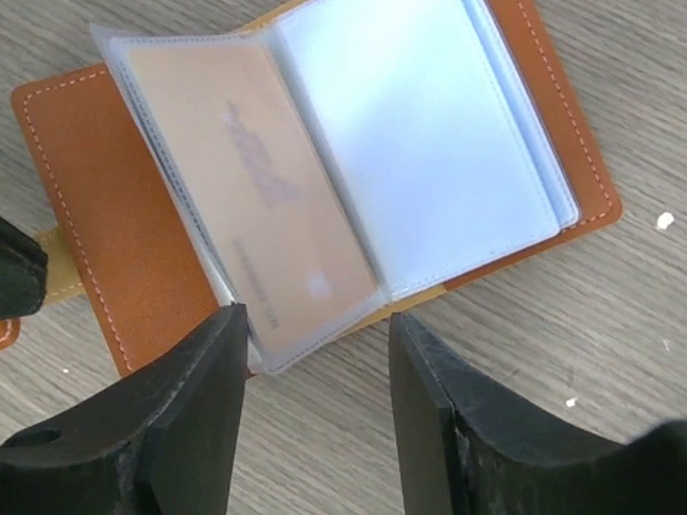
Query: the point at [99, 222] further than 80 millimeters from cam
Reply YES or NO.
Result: YES
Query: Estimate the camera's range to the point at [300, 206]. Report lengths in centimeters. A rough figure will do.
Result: Approx. 18 centimeters
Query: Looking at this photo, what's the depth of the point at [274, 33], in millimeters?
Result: Approx. 197 millimeters
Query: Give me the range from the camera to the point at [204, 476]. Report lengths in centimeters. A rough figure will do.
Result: Approx. 10 centimeters
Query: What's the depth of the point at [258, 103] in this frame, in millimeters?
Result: Approx. 184 millimeters
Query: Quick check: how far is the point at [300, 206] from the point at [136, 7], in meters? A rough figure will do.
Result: Approx. 0.09 meters
